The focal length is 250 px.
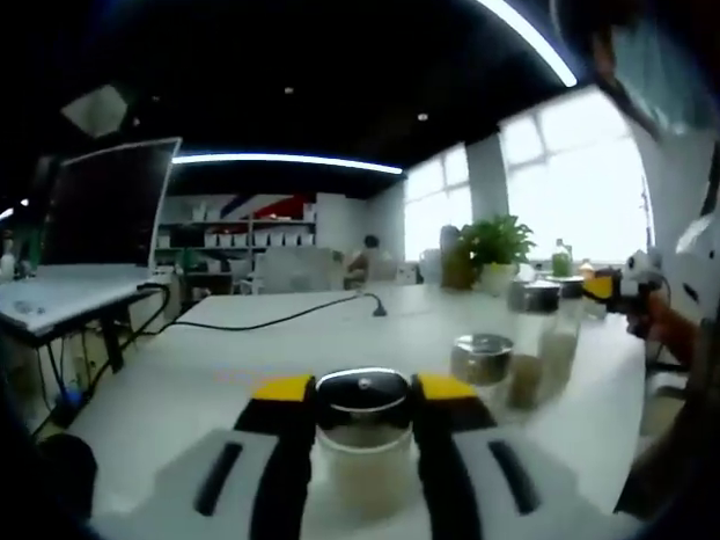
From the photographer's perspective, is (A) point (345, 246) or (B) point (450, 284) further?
(A) point (345, 246)

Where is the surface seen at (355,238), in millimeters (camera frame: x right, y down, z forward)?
(-96, -750, 5674)

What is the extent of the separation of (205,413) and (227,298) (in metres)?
0.831

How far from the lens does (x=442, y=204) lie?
3.626 meters

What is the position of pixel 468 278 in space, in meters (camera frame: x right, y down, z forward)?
(0.526, 0.043, 1.096)

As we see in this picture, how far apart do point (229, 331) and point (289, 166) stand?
16.187 feet

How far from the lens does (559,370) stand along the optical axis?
0.179 m

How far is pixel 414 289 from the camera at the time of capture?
123.8 centimetres

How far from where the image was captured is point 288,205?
16.913ft

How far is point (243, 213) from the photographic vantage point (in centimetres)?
475.5

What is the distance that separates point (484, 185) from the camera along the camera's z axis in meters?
2.763

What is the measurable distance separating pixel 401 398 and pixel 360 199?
19.814 ft

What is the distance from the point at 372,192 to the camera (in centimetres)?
587.5

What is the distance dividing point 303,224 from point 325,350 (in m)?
5.081

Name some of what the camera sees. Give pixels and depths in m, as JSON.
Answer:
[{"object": "long white table", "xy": [220, 365], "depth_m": 0.284}, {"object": "shiny black-and-silver lid", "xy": [362, 440], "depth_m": 0.081}]

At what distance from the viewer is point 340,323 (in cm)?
54.7

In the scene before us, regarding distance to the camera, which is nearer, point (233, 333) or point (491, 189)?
point (233, 333)

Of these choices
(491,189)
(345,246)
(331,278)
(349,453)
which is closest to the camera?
(349,453)
